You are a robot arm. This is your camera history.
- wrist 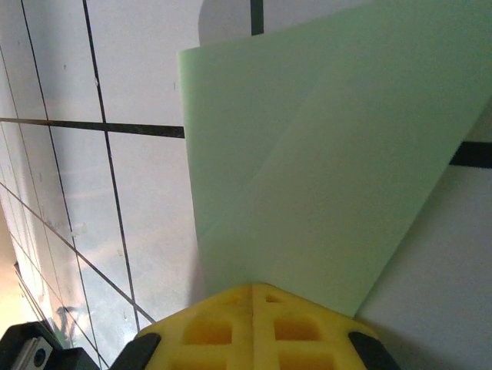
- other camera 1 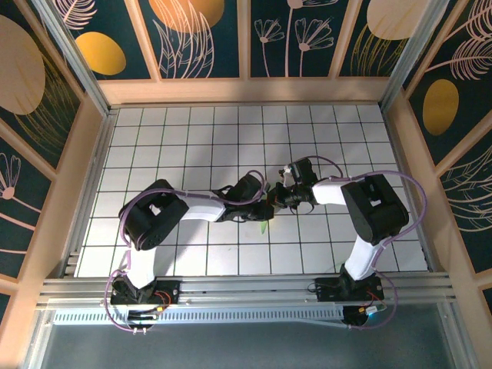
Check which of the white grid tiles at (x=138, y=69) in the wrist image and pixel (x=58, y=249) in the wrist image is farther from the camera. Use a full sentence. Between the white grid tiles at (x=138, y=69) in the wrist image and pixel (x=58, y=249) in the wrist image, the greater distance from the camera belongs to pixel (x=58, y=249) in the wrist image.
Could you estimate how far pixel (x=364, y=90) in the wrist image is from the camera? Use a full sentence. Pixel (x=364, y=90) in the wrist image has a depth from the camera of 2.3 inches.
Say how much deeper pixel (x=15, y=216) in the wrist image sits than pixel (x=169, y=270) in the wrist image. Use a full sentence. Relative to the camera, pixel (x=15, y=216) in the wrist image is deeper than pixel (x=169, y=270) in the wrist image by 12.2 inches.
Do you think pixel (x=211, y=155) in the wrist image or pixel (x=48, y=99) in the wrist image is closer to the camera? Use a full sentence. Between pixel (x=211, y=155) in the wrist image and pixel (x=48, y=99) in the wrist image, the one more in the foreground is pixel (x=211, y=155) in the wrist image.
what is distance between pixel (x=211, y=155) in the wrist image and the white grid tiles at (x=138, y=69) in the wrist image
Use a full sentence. The Euclidean distance from pixel (x=211, y=155) in the wrist image to the white grid tiles at (x=138, y=69) in the wrist image measures 1.9 inches.
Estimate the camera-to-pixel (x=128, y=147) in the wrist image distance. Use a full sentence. Measured from the camera, pixel (x=128, y=147) in the wrist image is 5.3 inches away.
